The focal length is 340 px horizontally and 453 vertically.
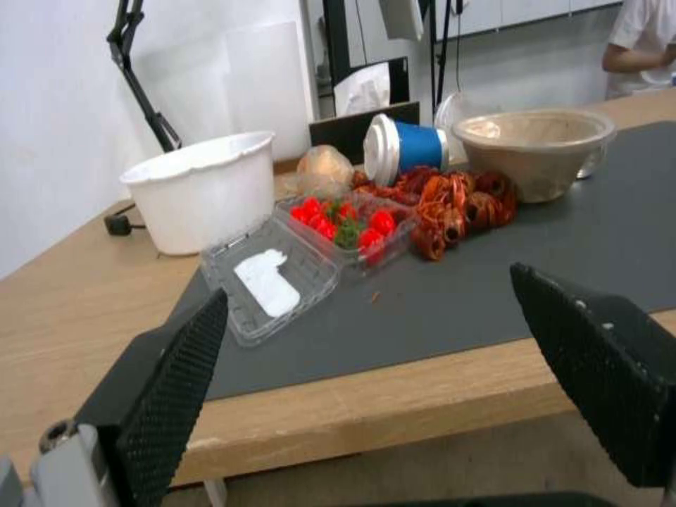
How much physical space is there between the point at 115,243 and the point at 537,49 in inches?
125.77

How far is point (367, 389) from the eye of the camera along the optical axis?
23.3cm

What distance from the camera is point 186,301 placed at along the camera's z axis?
14.75 inches

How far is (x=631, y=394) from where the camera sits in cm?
7.1

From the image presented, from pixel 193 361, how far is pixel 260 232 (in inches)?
14.75

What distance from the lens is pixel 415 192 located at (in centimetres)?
46.8

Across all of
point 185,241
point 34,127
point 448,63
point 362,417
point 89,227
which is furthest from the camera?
point 448,63

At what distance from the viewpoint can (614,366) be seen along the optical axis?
0.245 feet

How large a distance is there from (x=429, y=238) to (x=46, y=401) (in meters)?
0.355

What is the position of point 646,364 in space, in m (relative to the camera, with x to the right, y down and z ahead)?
(0.061, 0.016, 0.069)

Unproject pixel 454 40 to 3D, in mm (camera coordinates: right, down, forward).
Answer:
(816, -1179, 2452)

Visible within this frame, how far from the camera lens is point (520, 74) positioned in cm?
281.1

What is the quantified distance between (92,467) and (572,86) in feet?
11.811

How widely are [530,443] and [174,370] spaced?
1.220m

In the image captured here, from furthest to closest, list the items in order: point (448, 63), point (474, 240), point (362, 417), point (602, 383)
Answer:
point (448, 63), point (474, 240), point (362, 417), point (602, 383)

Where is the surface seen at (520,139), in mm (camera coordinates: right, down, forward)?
(256, -129, 488)

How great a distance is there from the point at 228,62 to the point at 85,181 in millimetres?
419

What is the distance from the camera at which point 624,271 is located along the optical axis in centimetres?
28.5

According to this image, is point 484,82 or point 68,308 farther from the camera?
point 484,82

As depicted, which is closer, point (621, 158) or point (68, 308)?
point (68, 308)

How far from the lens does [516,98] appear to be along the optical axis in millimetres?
2864

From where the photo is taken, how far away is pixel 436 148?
0.537 metres

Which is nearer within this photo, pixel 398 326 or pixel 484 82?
pixel 398 326
